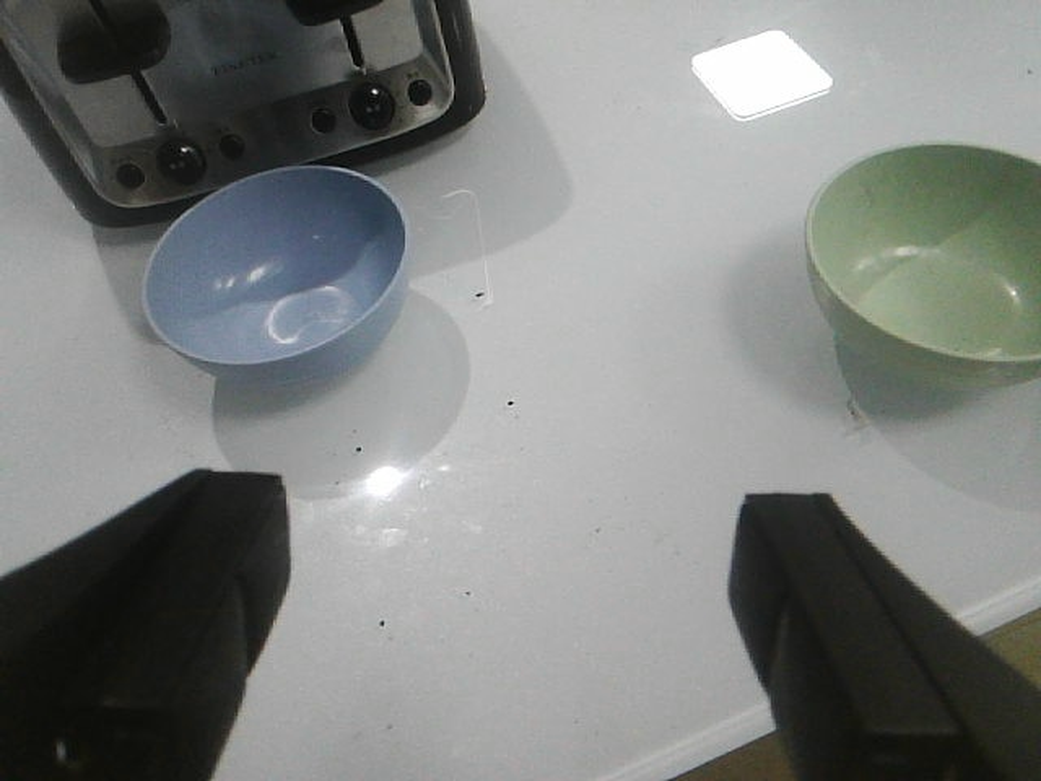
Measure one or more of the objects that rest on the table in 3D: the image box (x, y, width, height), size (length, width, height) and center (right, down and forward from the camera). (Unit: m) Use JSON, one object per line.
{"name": "blue bowl", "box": [143, 166, 265, 216], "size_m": [0.134, 0.131, 0.059], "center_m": [-0.118, -0.052, 0.423]}

